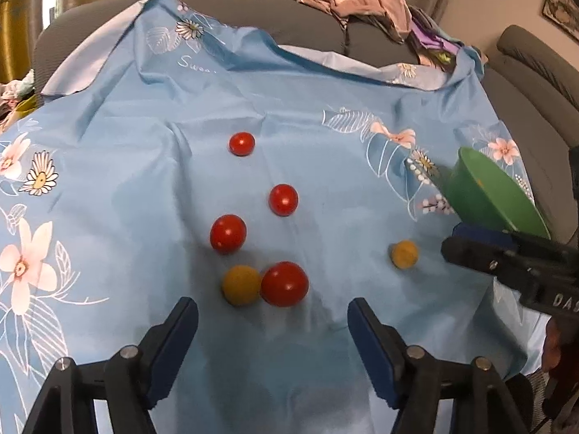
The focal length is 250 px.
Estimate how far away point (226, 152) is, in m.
0.26
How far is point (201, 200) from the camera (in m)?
0.21
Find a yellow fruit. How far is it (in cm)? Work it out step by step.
Position in the image: (240, 285)
Endpoints: (241, 265), (241, 305)
Span in the image = 305 − 265 = 40 px
Real span ≈ 2.6 cm
Depth = focal length × real span / span in the image = 250 × 2.6 / 40 = 16.2 cm
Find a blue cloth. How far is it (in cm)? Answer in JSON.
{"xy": [96, 202], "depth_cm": 18.4}
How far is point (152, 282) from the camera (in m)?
0.16
